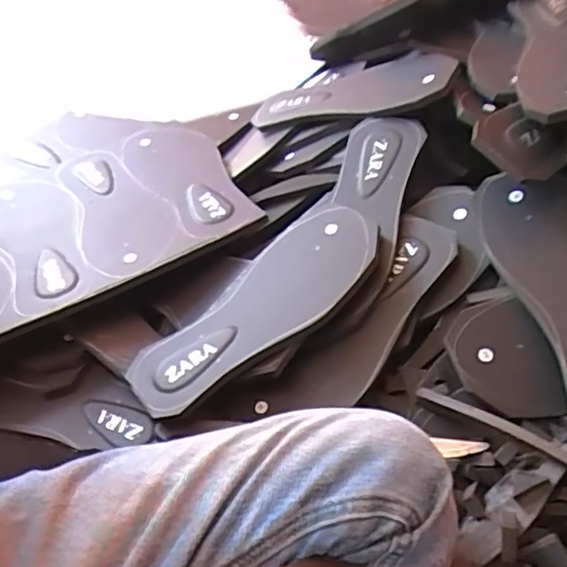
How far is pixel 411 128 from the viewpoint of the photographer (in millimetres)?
580

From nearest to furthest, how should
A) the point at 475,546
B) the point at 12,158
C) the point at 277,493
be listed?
the point at 277,493, the point at 475,546, the point at 12,158

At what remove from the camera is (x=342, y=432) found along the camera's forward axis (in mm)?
356

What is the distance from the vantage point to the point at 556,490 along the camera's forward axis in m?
0.429

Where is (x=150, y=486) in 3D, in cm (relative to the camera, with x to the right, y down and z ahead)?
(-7.9, 12.1, 35.6)

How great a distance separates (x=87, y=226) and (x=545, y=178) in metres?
0.445

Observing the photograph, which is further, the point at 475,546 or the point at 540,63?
the point at 540,63

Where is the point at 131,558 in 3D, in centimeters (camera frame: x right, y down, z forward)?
(-8.3, 15.0, 32.7)

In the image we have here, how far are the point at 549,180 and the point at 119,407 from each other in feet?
1.366

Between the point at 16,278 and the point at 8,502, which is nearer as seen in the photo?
the point at 8,502

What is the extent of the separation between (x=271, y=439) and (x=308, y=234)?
243 mm

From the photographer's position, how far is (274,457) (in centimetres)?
34.9

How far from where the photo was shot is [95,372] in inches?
21.75

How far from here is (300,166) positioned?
64.7cm

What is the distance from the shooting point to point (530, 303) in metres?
0.483

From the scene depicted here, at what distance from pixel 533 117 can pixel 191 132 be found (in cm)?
39.8

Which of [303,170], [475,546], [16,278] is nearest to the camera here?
[475,546]

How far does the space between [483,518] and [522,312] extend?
16.4 centimetres

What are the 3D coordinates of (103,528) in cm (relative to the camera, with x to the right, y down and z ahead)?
(-10.2, 14.0, 34.2)

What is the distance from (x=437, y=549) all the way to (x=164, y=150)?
55.6 cm

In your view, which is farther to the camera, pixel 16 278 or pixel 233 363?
pixel 16 278

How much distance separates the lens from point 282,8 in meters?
1.162

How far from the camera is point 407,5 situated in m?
0.618
